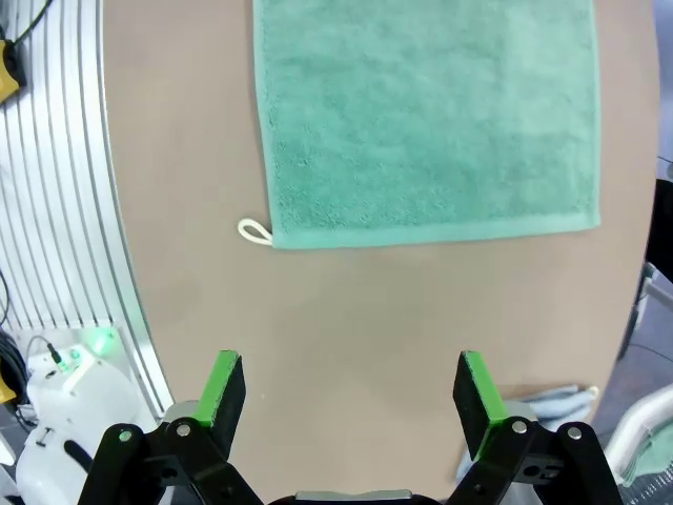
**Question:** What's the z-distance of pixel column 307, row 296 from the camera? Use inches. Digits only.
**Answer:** 13.9

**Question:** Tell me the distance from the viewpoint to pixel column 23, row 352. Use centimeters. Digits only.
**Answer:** 48.8

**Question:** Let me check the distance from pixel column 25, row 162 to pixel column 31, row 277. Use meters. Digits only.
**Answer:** 0.179

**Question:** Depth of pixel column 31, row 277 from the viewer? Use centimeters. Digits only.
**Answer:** 45.6

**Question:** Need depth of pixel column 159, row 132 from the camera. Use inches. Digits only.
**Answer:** 11.3

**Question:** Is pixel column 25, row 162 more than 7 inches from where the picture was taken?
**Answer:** yes

